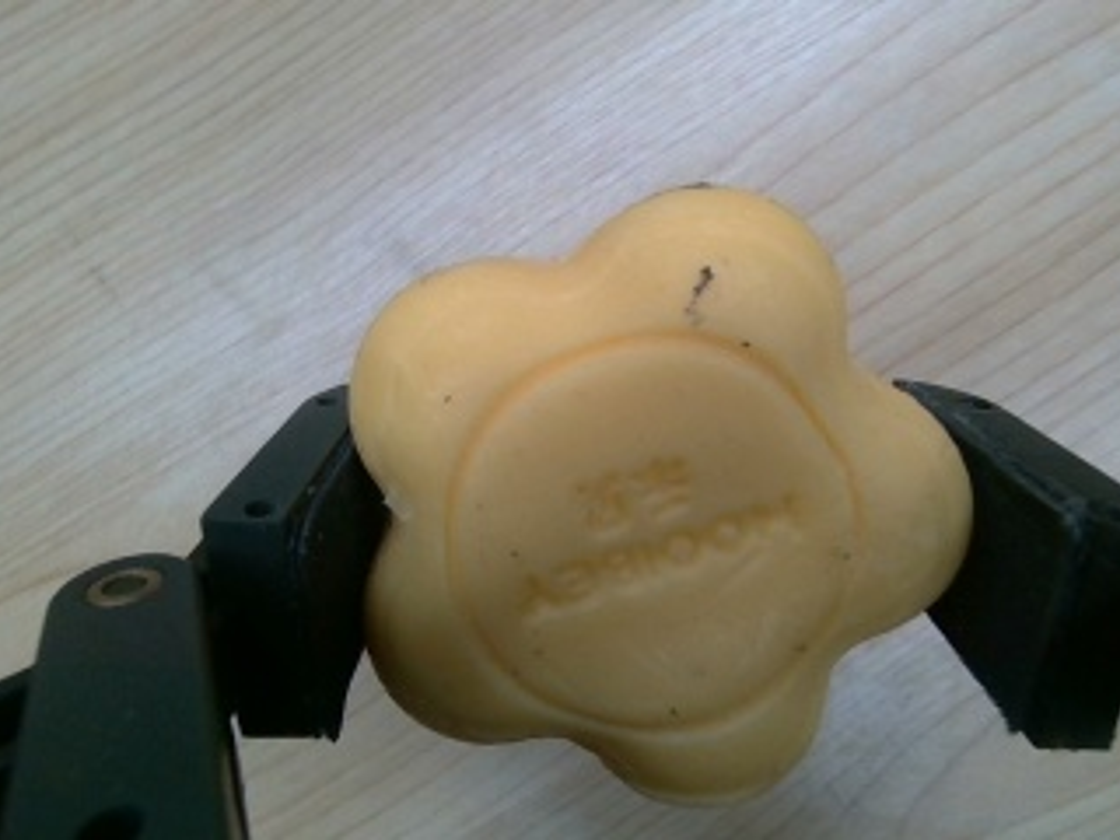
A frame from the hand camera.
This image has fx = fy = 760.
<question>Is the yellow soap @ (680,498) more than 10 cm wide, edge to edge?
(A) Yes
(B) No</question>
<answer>B</answer>
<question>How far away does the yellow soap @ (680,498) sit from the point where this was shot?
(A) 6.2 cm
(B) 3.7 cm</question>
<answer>A</answer>
